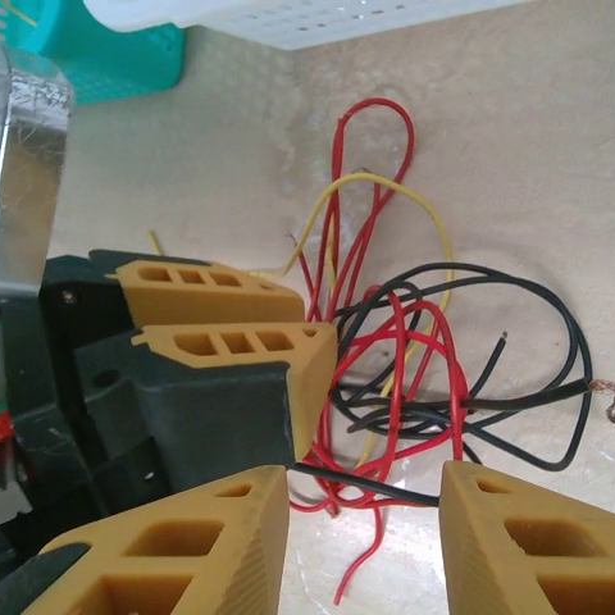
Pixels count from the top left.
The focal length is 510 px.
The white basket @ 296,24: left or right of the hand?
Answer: left
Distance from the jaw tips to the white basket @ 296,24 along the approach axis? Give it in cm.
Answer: about 21.0 cm
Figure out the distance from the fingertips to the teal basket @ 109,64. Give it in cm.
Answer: about 29.6 cm
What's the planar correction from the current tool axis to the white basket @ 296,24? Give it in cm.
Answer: 3.5 cm left, 8.4 cm up
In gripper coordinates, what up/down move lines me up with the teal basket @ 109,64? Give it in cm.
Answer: 6.6 cm up
